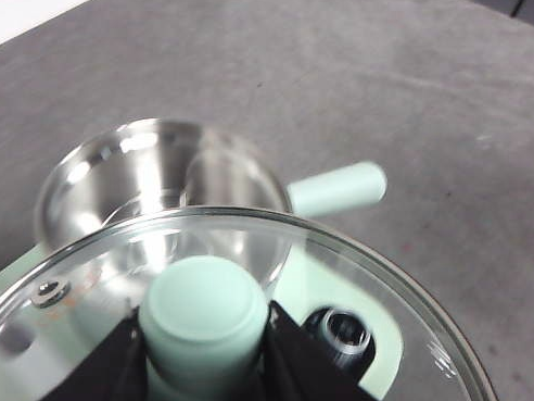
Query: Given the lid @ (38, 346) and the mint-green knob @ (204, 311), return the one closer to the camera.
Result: mint-green knob
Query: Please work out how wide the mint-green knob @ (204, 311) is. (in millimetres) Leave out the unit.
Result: 27
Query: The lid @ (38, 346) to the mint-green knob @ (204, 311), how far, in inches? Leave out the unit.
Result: 3.5
